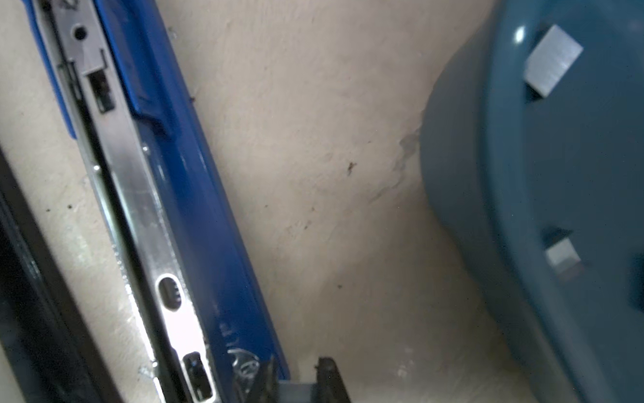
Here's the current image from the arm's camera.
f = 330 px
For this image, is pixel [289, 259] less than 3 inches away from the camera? No.
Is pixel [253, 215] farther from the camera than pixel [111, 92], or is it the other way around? Pixel [253, 215].
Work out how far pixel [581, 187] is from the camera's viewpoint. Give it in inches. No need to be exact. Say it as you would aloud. Five inches.
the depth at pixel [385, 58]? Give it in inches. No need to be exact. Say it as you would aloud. Five inches.
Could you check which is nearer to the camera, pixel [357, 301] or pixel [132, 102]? Pixel [132, 102].
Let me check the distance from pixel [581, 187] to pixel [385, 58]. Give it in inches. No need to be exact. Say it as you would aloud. Three inches.
